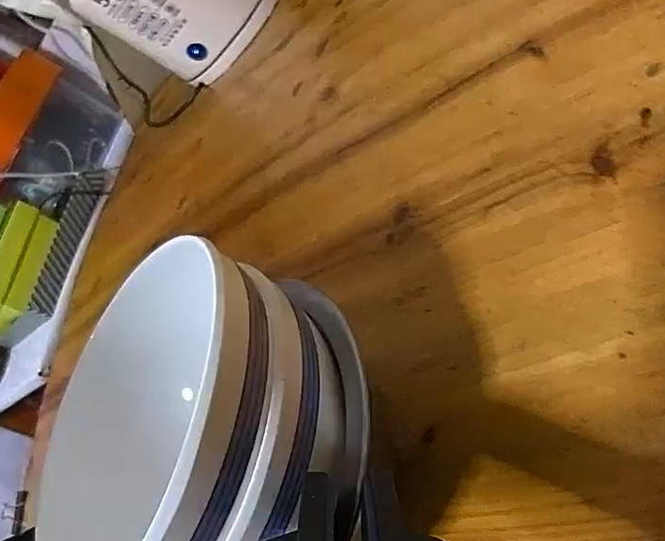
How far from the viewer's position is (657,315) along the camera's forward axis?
136mm

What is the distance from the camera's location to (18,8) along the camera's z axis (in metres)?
0.602

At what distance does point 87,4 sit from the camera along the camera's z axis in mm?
481

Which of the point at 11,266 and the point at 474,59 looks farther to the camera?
the point at 11,266

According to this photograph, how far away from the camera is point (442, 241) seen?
0.212 metres

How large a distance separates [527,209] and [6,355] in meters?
0.939

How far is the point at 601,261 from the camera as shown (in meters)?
0.157

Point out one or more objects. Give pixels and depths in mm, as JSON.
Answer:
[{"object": "small grey plate", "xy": [348, 359], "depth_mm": 141}]

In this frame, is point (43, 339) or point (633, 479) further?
point (43, 339)

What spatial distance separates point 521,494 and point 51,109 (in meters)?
0.903

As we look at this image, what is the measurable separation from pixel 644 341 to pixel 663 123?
73 millimetres

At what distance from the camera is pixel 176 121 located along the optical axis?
0.596m

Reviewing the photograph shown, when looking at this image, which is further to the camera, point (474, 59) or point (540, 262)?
point (474, 59)

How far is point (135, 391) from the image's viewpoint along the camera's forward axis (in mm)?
180

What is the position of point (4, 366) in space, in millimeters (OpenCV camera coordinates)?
(-561, 149, 860)

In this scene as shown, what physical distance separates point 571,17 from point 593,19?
0.039 ft

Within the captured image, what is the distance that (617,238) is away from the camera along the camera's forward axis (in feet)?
0.511

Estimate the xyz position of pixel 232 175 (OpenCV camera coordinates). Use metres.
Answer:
(-0.069, -0.067, 0.397)
